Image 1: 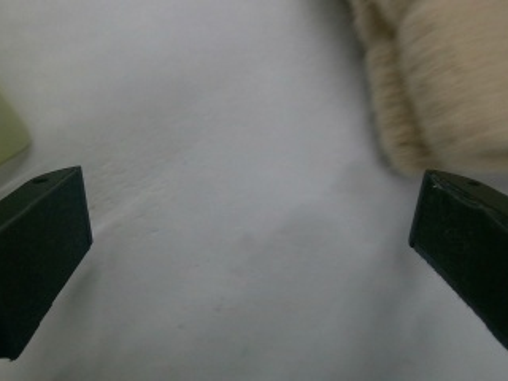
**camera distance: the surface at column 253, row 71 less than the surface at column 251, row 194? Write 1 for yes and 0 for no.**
0

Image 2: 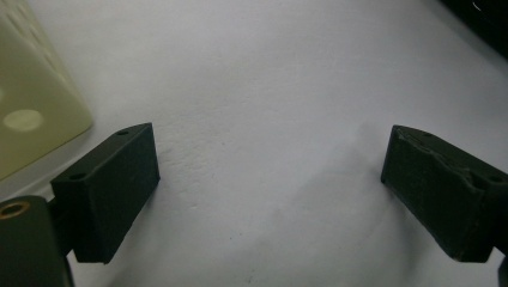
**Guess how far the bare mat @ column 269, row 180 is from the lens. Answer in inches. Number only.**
4.0

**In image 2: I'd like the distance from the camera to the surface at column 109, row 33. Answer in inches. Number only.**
5.2

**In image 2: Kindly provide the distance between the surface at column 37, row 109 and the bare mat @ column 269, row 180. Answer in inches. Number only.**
3.3

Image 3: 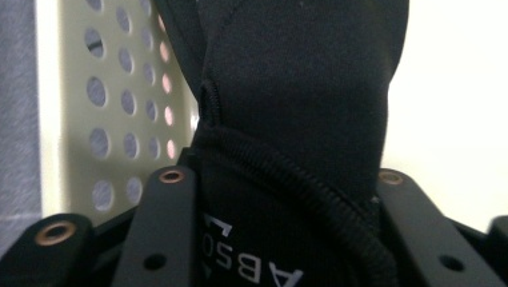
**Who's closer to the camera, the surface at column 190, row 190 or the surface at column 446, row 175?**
surface at column 190, row 190

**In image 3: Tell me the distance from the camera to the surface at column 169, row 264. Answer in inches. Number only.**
2.1

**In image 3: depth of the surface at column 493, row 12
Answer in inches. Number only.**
5.4

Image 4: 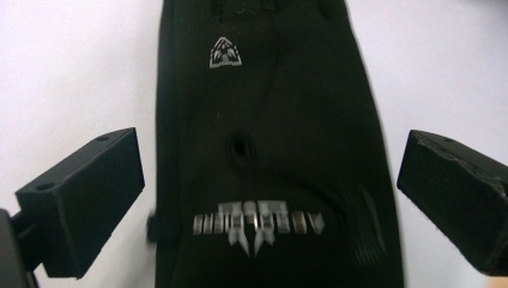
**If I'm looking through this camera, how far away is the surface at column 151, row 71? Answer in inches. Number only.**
6.0

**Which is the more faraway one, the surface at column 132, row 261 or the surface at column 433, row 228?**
surface at column 433, row 228

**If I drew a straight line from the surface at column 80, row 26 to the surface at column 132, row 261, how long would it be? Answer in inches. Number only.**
5.4

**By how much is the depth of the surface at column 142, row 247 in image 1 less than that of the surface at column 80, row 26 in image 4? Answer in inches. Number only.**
1.8

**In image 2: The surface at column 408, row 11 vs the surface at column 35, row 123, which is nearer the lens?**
surface at column 35, row 123

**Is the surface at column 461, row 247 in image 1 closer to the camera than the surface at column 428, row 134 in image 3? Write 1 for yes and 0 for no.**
1

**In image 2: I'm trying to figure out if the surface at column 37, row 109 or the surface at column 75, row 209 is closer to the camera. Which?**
surface at column 75, row 209

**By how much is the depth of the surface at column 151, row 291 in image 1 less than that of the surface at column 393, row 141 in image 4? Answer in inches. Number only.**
2.0

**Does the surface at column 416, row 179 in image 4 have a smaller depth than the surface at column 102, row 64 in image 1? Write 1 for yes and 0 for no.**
1

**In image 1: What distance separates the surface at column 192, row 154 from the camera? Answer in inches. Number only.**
4.9

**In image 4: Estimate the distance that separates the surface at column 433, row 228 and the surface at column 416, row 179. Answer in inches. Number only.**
4.2

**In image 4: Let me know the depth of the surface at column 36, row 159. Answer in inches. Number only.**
5.0

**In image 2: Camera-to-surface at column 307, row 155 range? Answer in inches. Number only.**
4.2

